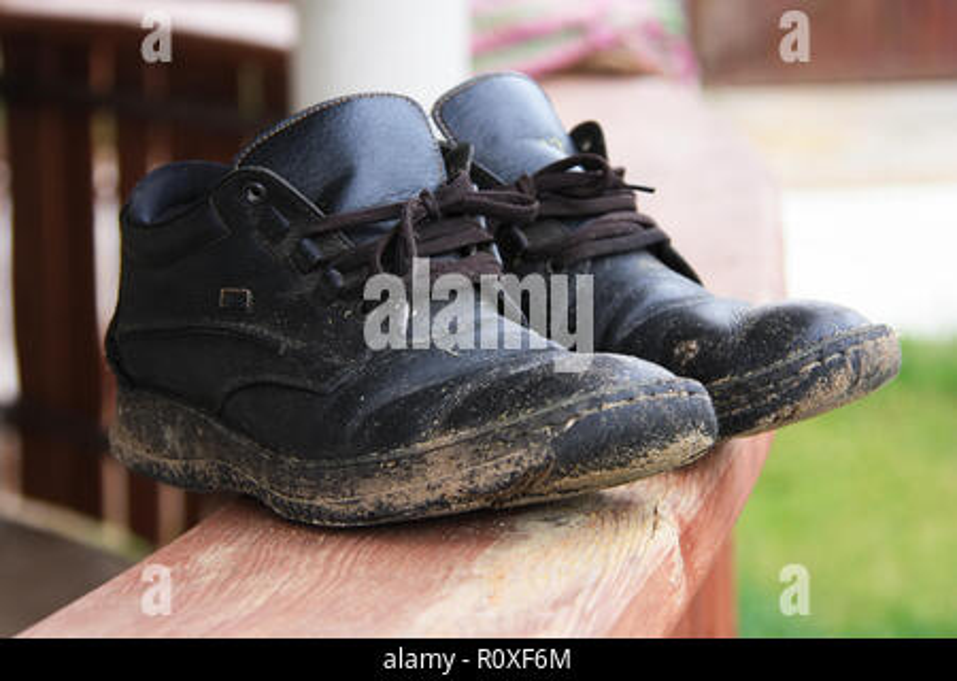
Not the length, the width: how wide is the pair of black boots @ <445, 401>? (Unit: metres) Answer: 0.204 m.
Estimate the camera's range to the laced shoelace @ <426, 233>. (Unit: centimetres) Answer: 99.8 cm.
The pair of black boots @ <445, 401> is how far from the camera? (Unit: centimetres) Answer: 94.6 cm.
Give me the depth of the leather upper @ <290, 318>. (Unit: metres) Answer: 0.993 m.
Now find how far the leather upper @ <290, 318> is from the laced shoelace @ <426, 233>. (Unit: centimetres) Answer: 7.6 cm.
